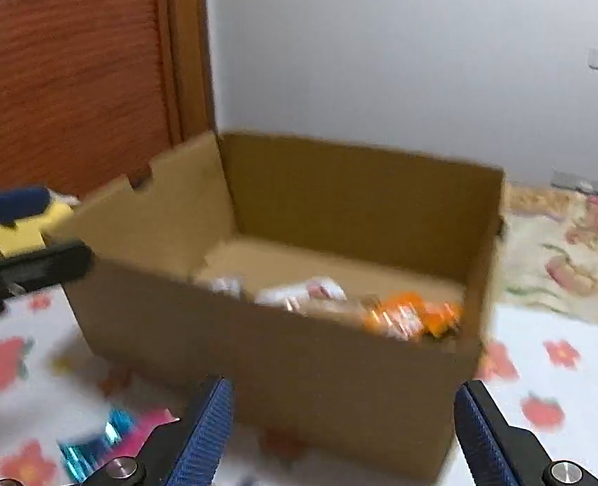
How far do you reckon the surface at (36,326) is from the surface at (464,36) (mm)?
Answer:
About 1758 mm
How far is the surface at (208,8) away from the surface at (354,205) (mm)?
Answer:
About 1978 mm
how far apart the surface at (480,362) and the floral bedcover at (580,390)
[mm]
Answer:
About 170 mm
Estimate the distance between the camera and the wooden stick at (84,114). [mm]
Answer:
Not in frame
